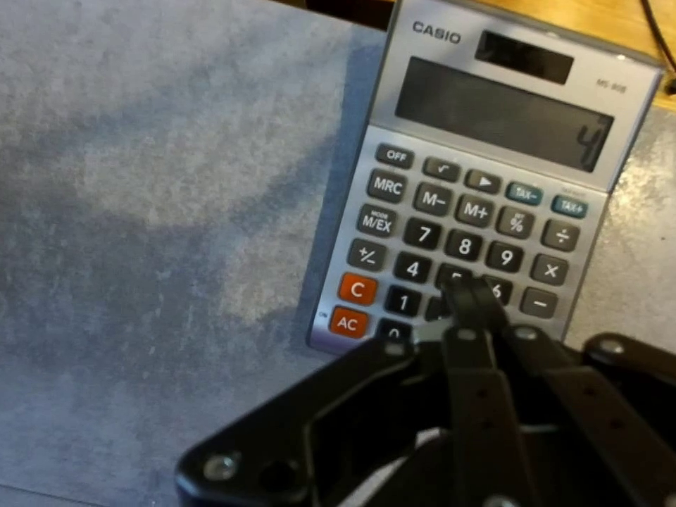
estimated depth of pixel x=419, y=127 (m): 0.200
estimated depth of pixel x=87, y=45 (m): 0.217
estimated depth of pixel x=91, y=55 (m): 0.217
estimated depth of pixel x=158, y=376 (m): 0.224
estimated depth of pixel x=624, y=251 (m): 0.218
